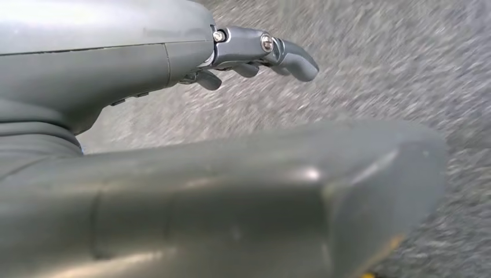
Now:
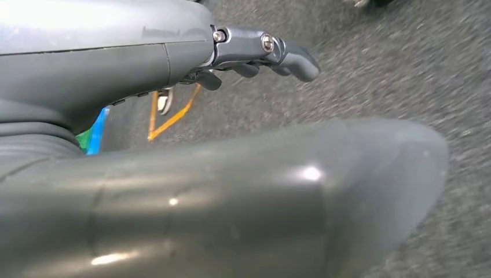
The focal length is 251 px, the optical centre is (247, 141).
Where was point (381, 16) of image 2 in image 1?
out of view
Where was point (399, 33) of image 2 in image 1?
out of view
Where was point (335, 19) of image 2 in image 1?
out of view
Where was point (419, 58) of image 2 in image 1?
out of view
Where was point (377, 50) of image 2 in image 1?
out of view
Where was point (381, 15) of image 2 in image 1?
out of view
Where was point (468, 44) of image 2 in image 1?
out of view
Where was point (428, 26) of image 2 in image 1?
out of view
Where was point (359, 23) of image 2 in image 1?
out of view
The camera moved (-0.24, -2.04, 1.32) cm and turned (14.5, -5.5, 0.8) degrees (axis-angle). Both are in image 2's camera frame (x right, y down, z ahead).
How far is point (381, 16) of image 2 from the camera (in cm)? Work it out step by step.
Match in image 1: out of view, so can't triangulate
Depth ≈ 37.3 cm
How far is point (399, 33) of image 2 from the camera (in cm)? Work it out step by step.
Match in image 1: out of view, so can't triangulate
Depth ≈ 35.4 cm
